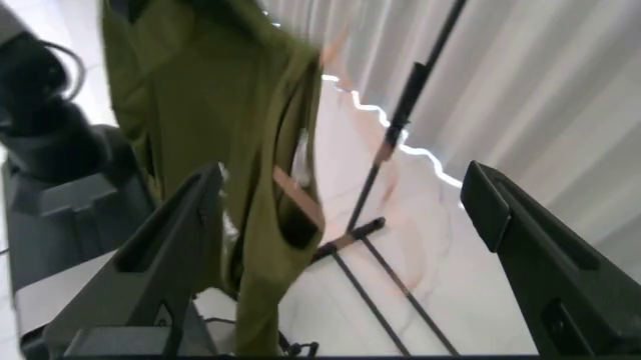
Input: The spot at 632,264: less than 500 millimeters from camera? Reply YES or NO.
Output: NO
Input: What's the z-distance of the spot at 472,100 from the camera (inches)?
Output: 54.2 inches
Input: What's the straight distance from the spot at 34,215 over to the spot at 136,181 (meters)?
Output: 0.112 meters
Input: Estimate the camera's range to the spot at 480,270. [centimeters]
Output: 128.3 centimeters
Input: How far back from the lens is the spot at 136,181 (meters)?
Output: 0.418 meters
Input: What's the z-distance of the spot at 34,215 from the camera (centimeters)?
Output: 36.9 centimeters
